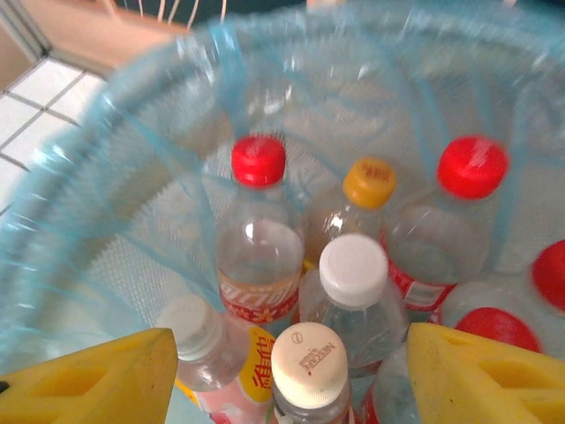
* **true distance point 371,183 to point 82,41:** 0.635 metres
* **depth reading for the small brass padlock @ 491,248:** no small brass padlock in view
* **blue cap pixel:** not in view
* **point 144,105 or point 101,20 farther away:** point 101,20
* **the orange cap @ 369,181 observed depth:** 0.218 metres
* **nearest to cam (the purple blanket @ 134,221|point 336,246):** purple blanket not found
